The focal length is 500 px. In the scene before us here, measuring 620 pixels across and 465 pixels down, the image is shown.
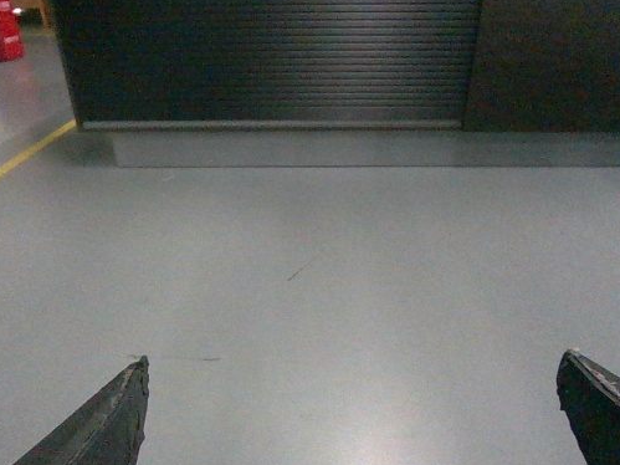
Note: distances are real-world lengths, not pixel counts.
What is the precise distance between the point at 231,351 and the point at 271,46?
1033 mm

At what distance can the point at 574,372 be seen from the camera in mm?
91

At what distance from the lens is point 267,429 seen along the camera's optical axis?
2.671 ft

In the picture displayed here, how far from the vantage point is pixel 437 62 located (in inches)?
63.70

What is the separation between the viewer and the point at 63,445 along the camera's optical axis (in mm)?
73

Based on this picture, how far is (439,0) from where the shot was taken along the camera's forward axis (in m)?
1.563

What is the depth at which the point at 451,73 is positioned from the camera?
5.376ft

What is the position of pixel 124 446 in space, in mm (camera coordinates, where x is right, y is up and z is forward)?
(-33, -38, 85)

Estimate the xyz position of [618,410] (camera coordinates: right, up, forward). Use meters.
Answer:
(0.050, -0.029, 0.080)

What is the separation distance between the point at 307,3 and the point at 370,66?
0.271 m

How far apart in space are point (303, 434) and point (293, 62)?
1.200 m

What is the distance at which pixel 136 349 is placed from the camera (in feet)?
3.512

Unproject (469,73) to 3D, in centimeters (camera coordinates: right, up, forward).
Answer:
(51.1, 50.9, 164.0)

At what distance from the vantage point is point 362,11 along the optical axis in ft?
5.089

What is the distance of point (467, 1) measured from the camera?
1.563 metres
